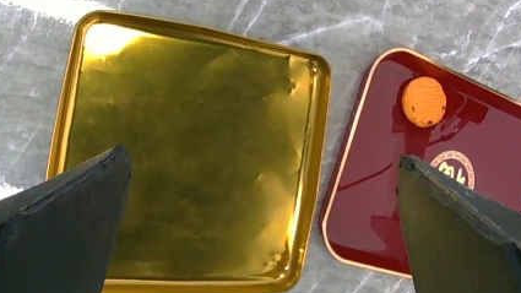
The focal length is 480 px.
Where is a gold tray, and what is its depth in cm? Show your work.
Pixel: (196, 152)
Endpoints: (52, 144), (318, 189)
Size in pixels = √((318 - 52)² + (189 - 144)²) = 270 px
Real size ≈ 18.2 cm
Depth = focal length · real size / size in pixels = 480 · 18.2 / 270 = 32.4 cm
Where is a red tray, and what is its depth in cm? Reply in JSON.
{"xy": [503, 164], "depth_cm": 43.3}
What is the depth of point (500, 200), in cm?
43.4
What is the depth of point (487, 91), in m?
0.403
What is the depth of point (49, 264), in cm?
10.0
